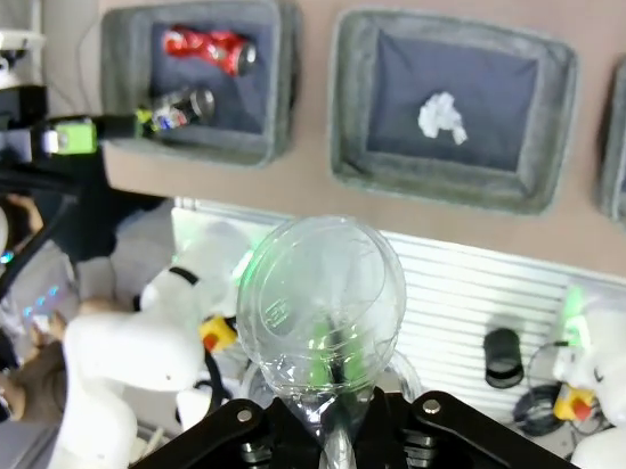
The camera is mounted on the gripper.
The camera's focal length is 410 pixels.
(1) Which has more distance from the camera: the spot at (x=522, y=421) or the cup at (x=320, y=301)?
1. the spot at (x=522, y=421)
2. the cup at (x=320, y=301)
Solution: 1. the spot at (x=522, y=421)
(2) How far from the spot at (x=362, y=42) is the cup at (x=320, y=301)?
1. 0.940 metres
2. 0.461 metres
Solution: 2. 0.461 metres
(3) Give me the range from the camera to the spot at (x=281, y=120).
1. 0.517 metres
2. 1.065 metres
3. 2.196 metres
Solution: 1. 0.517 metres
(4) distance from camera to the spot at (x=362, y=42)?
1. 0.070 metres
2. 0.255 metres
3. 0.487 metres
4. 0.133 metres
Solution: 3. 0.487 metres
